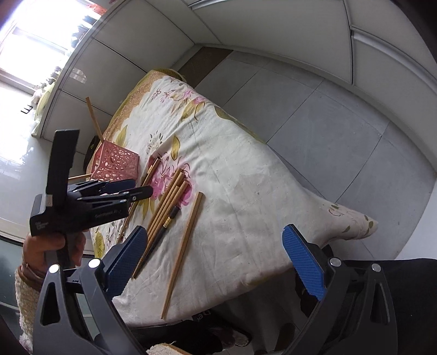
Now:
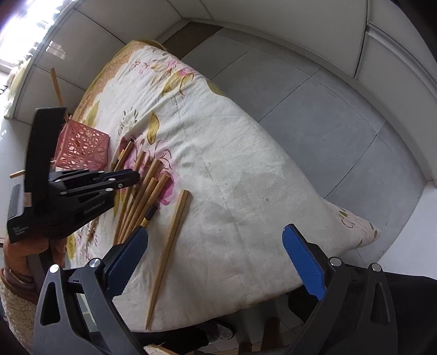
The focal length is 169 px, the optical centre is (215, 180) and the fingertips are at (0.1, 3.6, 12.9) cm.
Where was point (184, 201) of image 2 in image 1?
[199, 201]
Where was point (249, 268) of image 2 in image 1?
[246, 249]
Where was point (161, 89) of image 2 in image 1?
[180, 116]
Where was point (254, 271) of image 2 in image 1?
[250, 251]
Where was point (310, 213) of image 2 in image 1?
[292, 201]
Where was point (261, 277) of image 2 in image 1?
[256, 257]
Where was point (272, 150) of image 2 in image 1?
[262, 156]
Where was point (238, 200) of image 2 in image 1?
[237, 195]
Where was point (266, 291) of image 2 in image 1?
[261, 270]
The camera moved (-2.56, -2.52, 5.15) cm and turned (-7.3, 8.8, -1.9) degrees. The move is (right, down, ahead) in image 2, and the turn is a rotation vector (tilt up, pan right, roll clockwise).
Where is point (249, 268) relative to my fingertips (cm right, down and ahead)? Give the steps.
In image 1: (246, 249)
Lens distortion: too large to triangulate
Estimated depth: about 13.6 cm
Right of the camera: about 3.1 cm
Down from the camera: about 7.9 cm
Offset = (right, down, depth) - fingertips = (3.1, 7.9, 13.6) - (0.1, 3.6, 12.9) = (3.0, 4.3, 0.7) cm
Is that point where the fingertips would close? no
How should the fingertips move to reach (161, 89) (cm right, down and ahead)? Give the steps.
In image 1: (180, 116)
Lens distortion: too large to triangulate
Estimated depth: about 23.3 cm
Right of the camera: about -8.6 cm
Down from the camera: about -14.6 cm
Offset = (right, down, depth) - fingertips = (-8.6, -14.6, 23.3) - (0.1, 3.6, 12.9) = (-8.7, -18.2, 10.4) cm
Is that point where the fingertips would close? no
